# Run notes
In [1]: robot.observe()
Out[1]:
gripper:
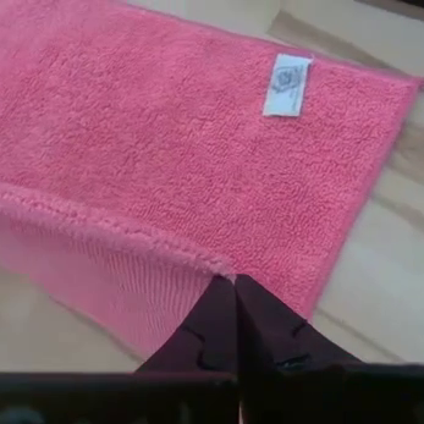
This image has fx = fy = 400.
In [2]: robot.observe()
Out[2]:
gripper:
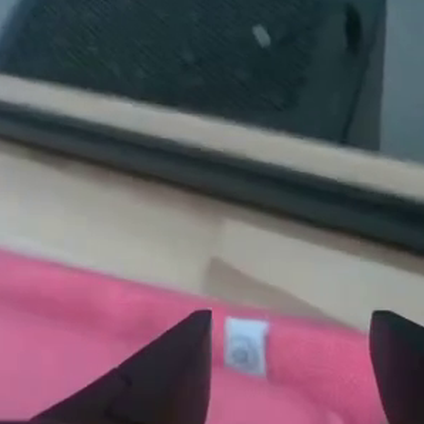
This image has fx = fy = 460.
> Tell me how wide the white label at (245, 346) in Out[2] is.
2 centimetres
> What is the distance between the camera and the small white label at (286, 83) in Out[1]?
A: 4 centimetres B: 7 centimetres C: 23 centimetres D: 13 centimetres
C: 23 centimetres
